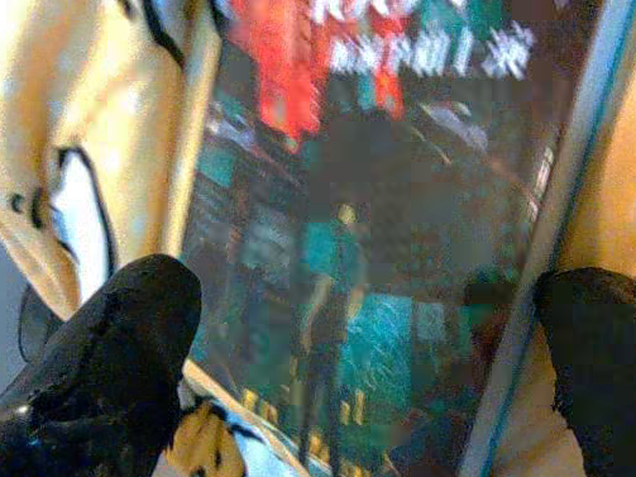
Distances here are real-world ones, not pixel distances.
Operator: How far does pixel (377, 46) sit from pixel (586, 25)? Tell me briefly.
Robot: About 47 mm.
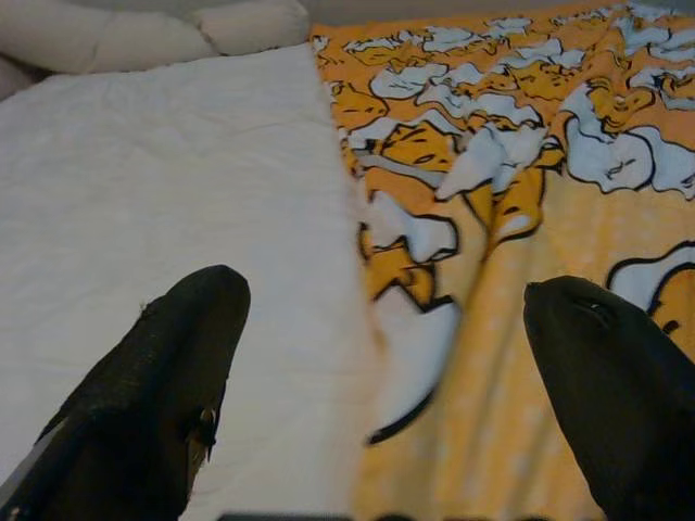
Operator: How far does pixel (203, 280) sit from pixel (331, 358)? Tell me briefly.
Robot: About 242 mm.
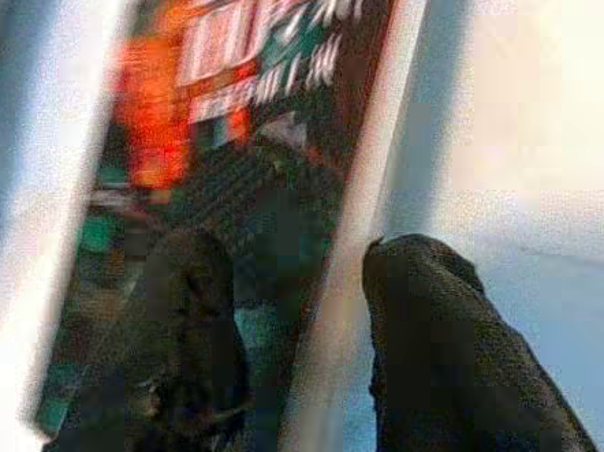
Operator: How far does pixel (399, 307) sit from pixel (306, 275)? Tell me briefly.
Robot: About 30 mm.
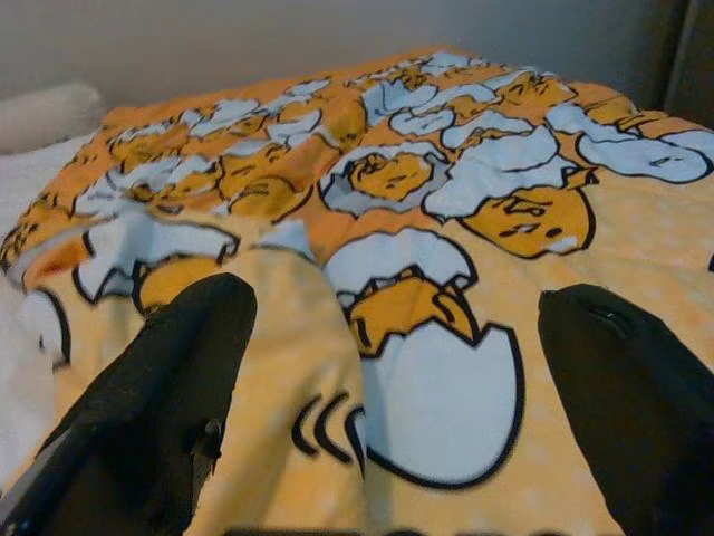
Operator: How far does pixel (155, 251) sit from pixel (617, 319)? Tell me briefly.
Robot: About 373 mm.
